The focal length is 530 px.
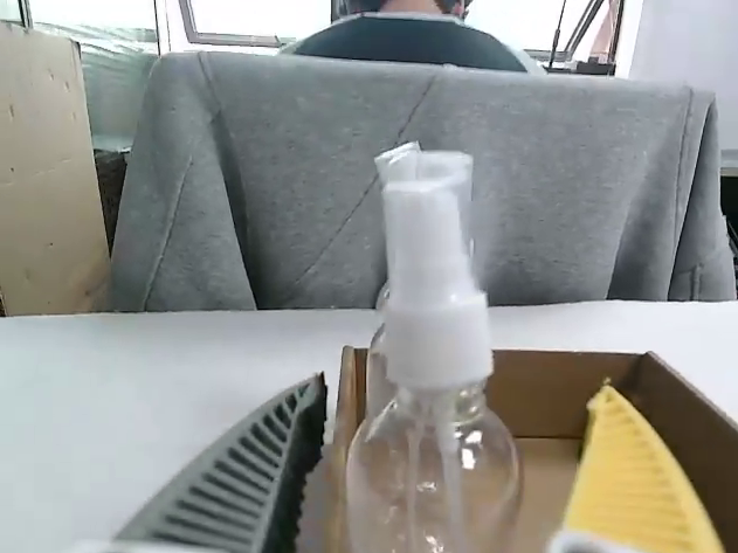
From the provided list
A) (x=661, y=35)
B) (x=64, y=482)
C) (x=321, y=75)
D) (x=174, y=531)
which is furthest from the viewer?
(x=661, y=35)

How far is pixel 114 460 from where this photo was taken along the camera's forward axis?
0.268 meters

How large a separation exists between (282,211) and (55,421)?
0.228m

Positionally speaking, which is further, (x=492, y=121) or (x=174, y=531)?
(x=492, y=121)

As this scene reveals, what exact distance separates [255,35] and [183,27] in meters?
0.332

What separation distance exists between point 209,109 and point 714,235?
44.1 centimetres

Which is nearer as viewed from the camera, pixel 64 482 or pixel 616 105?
pixel 64 482

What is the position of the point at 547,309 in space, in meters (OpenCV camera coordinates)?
(0.161, 0.029, 0.473)

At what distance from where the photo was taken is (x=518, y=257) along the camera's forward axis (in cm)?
46.2

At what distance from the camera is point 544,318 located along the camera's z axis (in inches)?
17.87

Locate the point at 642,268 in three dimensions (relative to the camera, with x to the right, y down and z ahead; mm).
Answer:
(250, -7, 482)

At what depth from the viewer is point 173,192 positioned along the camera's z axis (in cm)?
43.6

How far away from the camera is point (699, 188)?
0.452m

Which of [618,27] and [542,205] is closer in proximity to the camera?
[542,205]

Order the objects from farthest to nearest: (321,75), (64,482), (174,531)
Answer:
1. (321,75)
2. (64,482)
3. (174,531)

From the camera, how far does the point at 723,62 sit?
218.2 centimetres

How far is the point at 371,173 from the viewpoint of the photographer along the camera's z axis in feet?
1.401

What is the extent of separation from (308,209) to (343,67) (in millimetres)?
116

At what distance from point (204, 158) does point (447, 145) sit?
0.194 metres

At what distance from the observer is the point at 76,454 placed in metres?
0.272

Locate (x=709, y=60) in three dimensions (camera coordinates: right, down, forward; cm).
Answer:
(141.6, -90.0, 218.3)

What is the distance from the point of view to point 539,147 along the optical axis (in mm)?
426

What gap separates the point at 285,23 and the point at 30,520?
2431mm
